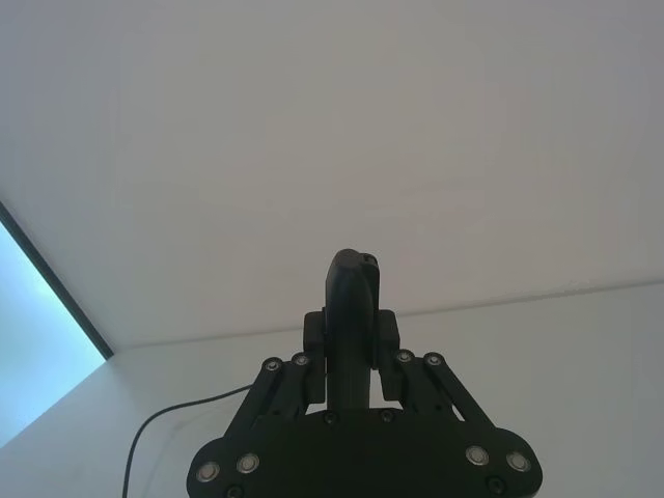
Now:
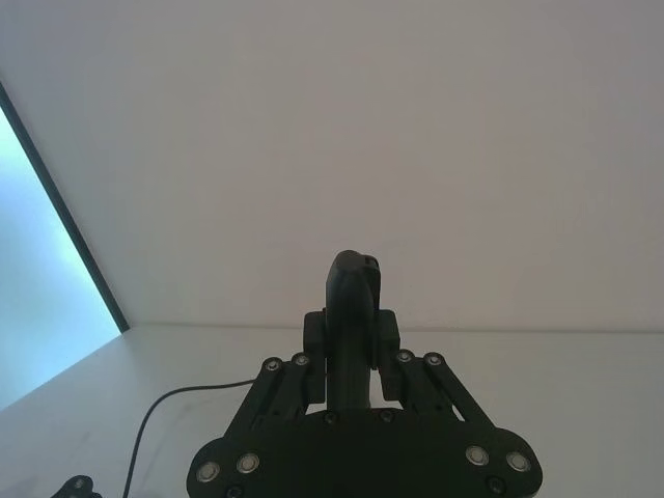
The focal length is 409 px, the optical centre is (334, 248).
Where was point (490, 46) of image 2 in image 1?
[429, 27]
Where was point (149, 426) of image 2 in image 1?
[142, 450]
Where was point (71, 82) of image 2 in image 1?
[14, 111]
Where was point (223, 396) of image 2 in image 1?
[217, 408]
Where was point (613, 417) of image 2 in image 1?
[590, 374]
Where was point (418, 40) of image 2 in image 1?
[359, 30]
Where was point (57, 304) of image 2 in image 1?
[35, 340]
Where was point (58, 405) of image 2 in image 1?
[47, 442]
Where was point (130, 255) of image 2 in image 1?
[103, 280]
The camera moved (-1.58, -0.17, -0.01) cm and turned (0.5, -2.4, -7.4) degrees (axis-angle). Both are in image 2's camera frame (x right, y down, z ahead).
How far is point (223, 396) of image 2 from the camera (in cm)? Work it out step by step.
Same point in image 1: (217, 408)
Lens distortion: small
With the camera's turn undone = (217, 408) rotated by (-0.5, 2.4, 7.4) degrees = (215, 395)
Shift in x = 215 − 223 = -8 px, too small to triangulate
Estimated depth ≈ 56.5 cm
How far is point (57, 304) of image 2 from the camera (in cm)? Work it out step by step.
Same point in image 1: (35, 340)
Lens distortion: small
With the camera's turn undone = (35, 340) rotated by (-0.5, 2.4, 7.4) degrees = (51, 304)
Shift in x = 51 − 57 = -6 px, too small to triangulate
Estimated depth ≈ 99.9 cm
